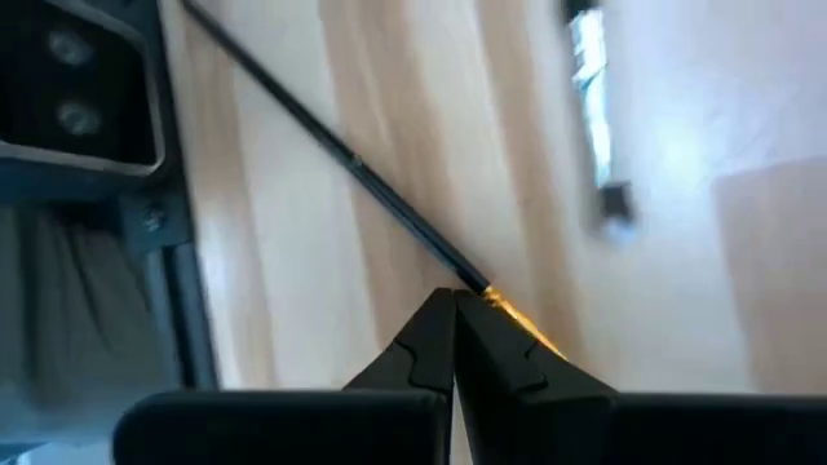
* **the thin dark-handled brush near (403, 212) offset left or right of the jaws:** 1.3 centimeters left.
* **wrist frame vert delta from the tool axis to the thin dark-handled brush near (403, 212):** 2.2 centimeters up.
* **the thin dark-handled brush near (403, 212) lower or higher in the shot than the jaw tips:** Higher.
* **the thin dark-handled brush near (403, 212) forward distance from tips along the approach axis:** 1.2 centimeters.
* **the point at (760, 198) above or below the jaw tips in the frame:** Above.
